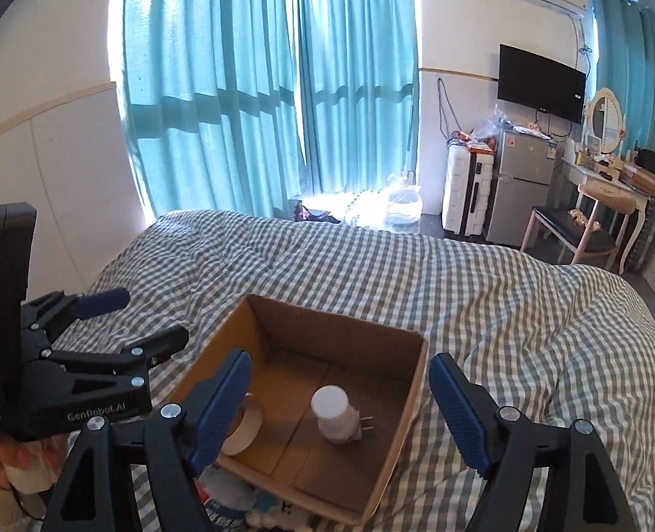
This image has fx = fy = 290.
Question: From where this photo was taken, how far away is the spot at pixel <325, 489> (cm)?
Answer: I'd estimate 24.2cm.

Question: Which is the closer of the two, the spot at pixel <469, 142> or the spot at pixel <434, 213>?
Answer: That's the spot at pixel <469, 142>.

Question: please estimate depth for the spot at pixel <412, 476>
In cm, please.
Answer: Around 23.2cm.

